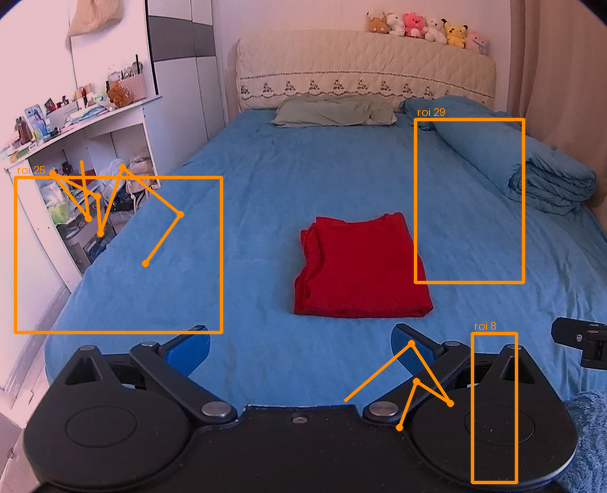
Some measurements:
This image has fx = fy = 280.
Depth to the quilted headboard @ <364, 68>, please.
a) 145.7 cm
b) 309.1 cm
a

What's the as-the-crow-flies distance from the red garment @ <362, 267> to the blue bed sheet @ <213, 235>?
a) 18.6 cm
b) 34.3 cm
b

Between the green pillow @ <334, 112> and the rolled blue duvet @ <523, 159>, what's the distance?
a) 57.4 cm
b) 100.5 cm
b

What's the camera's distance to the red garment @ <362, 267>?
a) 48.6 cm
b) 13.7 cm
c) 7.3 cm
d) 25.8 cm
a

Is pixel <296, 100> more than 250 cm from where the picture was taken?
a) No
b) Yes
a

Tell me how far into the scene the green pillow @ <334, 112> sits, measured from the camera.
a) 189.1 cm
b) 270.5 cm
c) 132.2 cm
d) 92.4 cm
c

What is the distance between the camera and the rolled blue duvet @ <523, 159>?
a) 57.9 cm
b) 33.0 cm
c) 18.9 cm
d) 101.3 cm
a

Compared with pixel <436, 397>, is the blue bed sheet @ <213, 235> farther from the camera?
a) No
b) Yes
b

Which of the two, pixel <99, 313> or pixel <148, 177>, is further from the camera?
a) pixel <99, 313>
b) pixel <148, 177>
b

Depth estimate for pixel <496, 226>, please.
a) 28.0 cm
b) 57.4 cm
b

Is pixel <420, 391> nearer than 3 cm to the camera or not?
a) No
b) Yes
a

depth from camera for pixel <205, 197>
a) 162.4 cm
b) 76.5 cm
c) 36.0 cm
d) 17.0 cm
b

